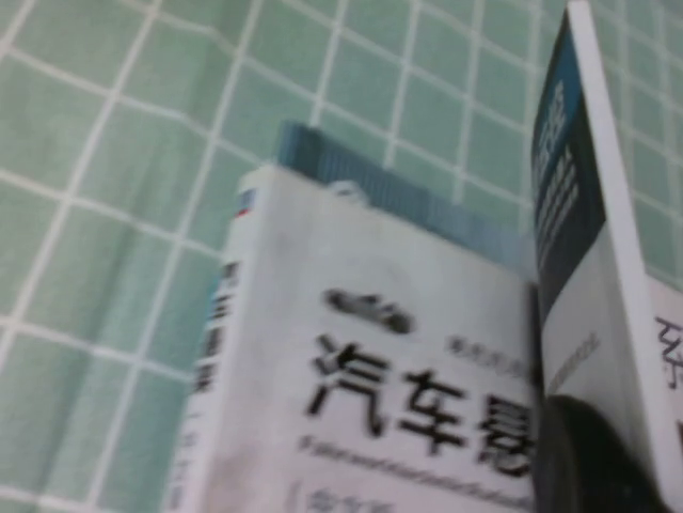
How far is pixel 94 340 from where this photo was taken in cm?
23.2

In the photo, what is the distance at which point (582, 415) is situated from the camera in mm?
104

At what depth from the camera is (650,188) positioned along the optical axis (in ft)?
1.38

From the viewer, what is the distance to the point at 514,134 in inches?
14.77

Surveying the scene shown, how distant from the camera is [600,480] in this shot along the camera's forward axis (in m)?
0.09

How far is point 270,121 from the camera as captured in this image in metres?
0.30

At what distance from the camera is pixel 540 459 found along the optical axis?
0.12m

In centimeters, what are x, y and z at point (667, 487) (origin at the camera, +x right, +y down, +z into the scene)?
(4.7, 3.1, 9.0)

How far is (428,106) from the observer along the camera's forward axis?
1.156ft

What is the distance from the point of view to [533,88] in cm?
39.9

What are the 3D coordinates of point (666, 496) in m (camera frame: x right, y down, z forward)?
(0.046, 0.032, 0.089)

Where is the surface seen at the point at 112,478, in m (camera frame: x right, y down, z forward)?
(-0.074, 0.072, 0.219)
